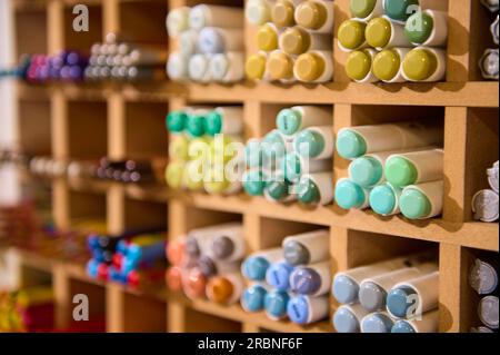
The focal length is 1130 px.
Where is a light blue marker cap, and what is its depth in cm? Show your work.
Position in the image: (377, 323)
Endpoints: (361, 324), (393, 323)
Size in the image = sqrt((393 - 361)**2 + (324 - 323)**2) = 32 px
Actual size ~ 1.5 cm
Depth = focal length * actual size / size in the image = 1130 * 1.5 / 32 = 53.0 cm
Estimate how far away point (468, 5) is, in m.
0.50
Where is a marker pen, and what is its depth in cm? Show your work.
Position in the image: (380, 139)
Endpoints: (337, 143), (441, 132)
Size in the image = sqrt((441 - 337)**2 + (143 - 132)**2) = 105 px
Actual size ~ 5.0 cm
Depth = focal length * actual size / size in the image = 1130 * 5.0 / 105 = 53.8 cm
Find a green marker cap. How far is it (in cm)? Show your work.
Position in the image: (415, 204)
Endpoints: (401, 195), (429, 214)
Size in the image = sqrt((429 - 401)**2 + (214 - 195)**2) = 34 px
Actual size ~ 1.5 cm
Depth = focal length * actual size / size in the image = 1130 * 1.5 / 34 = 49.9 cm
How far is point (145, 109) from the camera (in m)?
0.69
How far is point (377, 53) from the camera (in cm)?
52.3
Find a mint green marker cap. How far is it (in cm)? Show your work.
Position in the image: (400, 171)
Endpoints: (386, 164), (416, 180)
Size in the image = sqrt((416 - 386)**2 + (180 - 164)**2) = 34 px
Actual size ~ 1.6 cm
Depth = focal length * actual size / size in the image = 1130 * 1.6 / 34 = 53.2 cm
